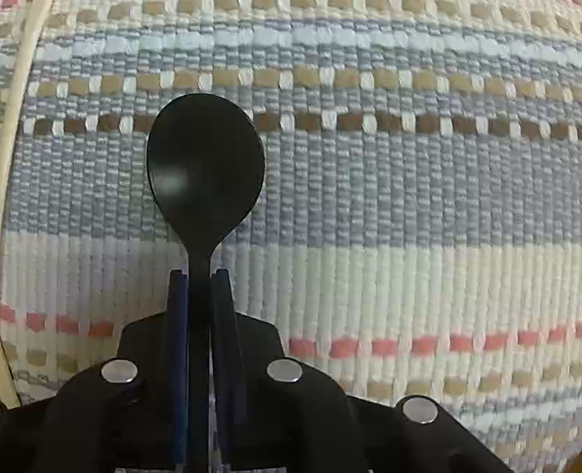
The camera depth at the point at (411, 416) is 73 mm.
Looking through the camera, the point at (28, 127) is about 134 mm away.
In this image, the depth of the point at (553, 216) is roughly 136 mm.
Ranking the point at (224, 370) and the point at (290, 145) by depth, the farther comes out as the point at (290, 145).
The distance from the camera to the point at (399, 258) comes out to 136 mm.
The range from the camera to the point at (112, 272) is 135 mm.
